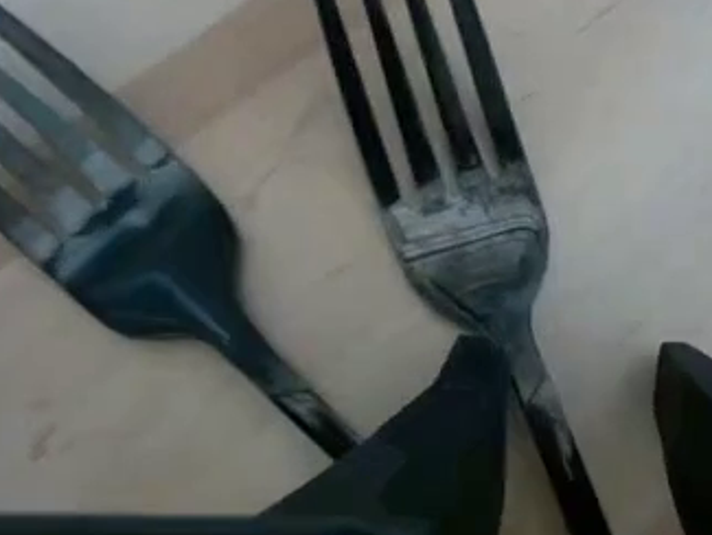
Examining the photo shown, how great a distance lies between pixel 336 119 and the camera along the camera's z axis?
0.366ft

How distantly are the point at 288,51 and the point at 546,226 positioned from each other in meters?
0.049

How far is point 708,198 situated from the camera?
0.101 metres

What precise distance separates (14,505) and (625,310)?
0.089m

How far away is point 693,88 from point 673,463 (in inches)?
2.41

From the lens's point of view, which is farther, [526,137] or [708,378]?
[526,137]

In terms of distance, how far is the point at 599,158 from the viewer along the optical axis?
105 millimetres

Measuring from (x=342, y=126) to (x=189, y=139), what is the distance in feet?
0.076

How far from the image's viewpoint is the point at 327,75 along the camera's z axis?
113 mm

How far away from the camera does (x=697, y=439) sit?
2.73 inches

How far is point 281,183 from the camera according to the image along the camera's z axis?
111 millimetres

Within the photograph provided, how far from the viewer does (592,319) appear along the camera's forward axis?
10.1 centimetres

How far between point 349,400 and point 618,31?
72 millimetres

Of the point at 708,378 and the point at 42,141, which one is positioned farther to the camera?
the point at 42,141

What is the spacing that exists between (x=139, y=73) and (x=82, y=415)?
0.169ft

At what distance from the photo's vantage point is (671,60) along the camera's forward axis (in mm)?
106

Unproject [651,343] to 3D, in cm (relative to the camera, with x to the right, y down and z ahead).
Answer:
(4.3, 1.1, 9.9)

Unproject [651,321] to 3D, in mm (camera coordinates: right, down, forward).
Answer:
(44, 8, 99)

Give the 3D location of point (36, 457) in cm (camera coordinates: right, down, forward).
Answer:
(-4.3, 2.6, 10.7)

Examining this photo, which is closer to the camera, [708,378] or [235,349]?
[708,378]

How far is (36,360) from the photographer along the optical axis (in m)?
0.110
